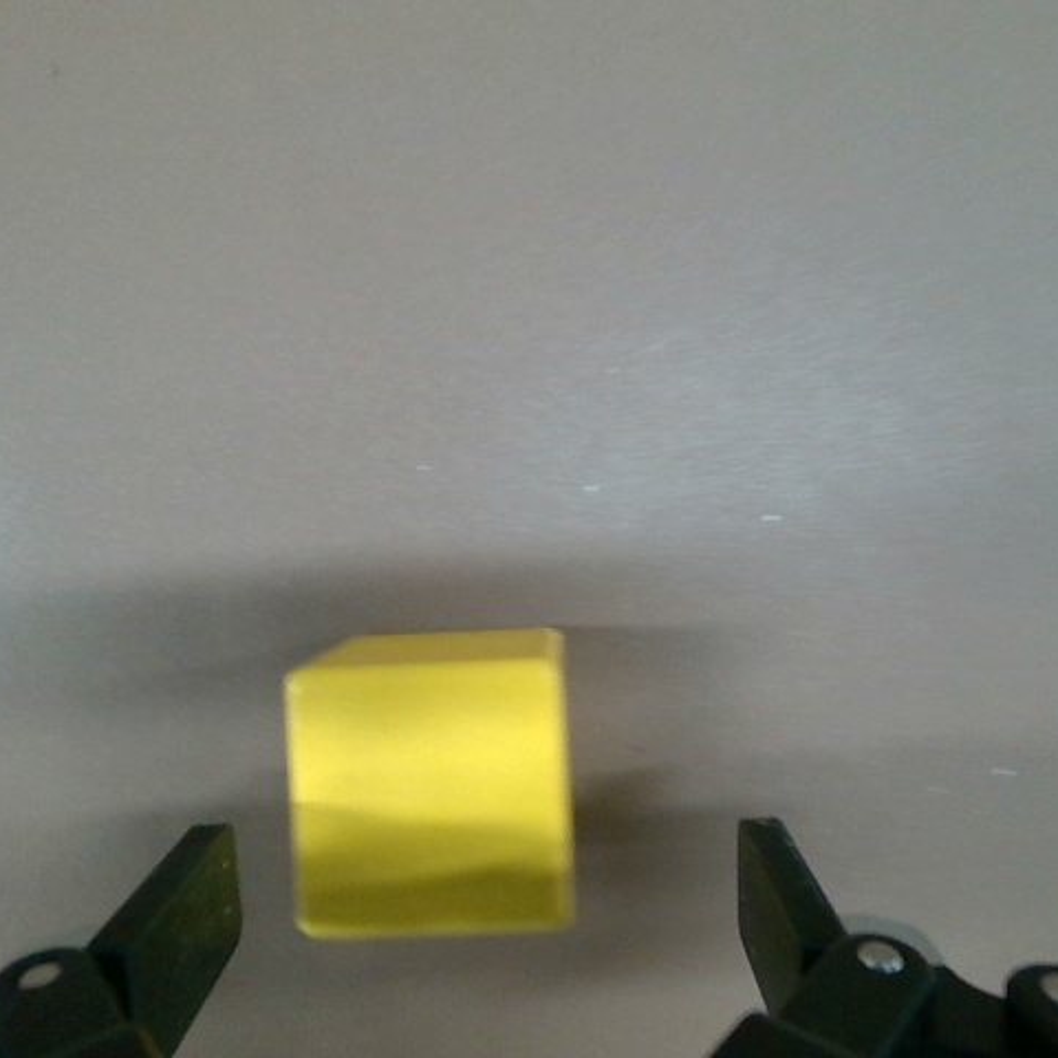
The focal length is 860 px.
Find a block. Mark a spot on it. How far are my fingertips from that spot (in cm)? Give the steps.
Where the fingertips would meet: pixel (489, 843), depth ≈ 16.4 cm
Block: pixel (426, 785), depth ≈ 15.4 cm
Ahead = object depth - fingertip depth = 15.4 - 16.4 = -1.0 cm
Right of the fingertips ≈ -1.1 cm
Down from the fingertips ≈ -1.4 cm
Distance = √(ahead² + right² + down²) = √((-1.0)² + (-1.1)² + (-1.4)²) = 2.0 cm
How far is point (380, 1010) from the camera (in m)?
0.20
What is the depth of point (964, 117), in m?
0.19
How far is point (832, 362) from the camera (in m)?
0.20
